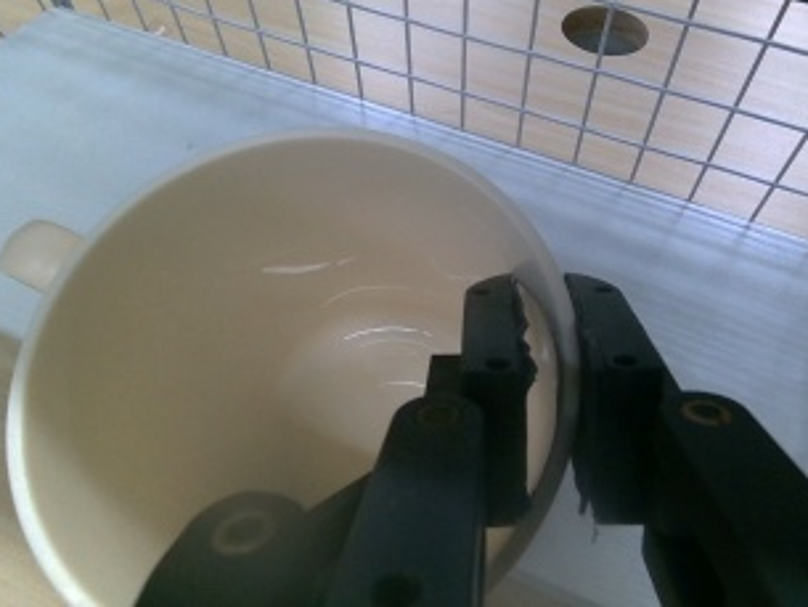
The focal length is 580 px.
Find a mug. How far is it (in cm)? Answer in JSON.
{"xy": [250, 308], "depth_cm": 16.0}
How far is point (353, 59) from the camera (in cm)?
24.8
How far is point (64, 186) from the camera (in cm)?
22.6
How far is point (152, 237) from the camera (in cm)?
11.9
